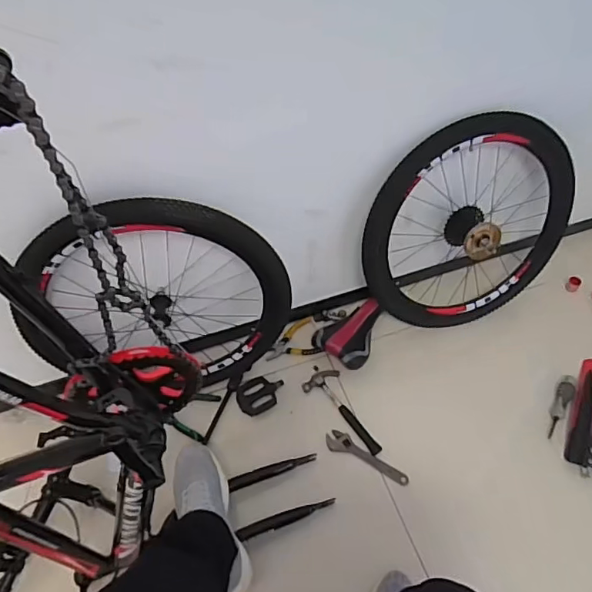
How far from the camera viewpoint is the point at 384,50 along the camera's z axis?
3.229ft

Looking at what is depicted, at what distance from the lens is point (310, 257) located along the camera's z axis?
3.804 ft

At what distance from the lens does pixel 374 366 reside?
3.950 ft

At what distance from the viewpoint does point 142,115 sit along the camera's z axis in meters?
0.977

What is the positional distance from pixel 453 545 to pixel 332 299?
606 millimetres

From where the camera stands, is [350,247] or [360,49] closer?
[360,49]

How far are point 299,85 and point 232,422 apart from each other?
2.400 ft

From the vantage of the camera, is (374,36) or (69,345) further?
(374,36)

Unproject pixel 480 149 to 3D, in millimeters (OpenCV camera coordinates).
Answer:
(379, -301, 1010)

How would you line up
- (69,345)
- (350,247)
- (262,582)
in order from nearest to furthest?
(69,345) → (262,582) → (350,247)

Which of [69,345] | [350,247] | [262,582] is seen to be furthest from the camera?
[350,247]

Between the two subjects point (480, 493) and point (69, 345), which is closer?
point (69, 345)

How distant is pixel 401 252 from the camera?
112.2cm

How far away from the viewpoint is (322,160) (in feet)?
3.469

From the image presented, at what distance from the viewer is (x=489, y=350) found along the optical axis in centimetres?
122.8

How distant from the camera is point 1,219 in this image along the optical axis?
82.4 centimetres

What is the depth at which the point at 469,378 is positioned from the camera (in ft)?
3.939

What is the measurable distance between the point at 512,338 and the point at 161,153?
943 mm

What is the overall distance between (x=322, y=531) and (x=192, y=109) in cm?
86.7

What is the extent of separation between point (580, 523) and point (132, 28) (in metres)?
1.269

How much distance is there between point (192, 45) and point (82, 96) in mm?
226

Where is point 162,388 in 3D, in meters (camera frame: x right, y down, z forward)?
(-0.179, 0.123, 0.678)

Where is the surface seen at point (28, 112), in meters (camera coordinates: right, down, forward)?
(-0.192, -0.132, 0.361)
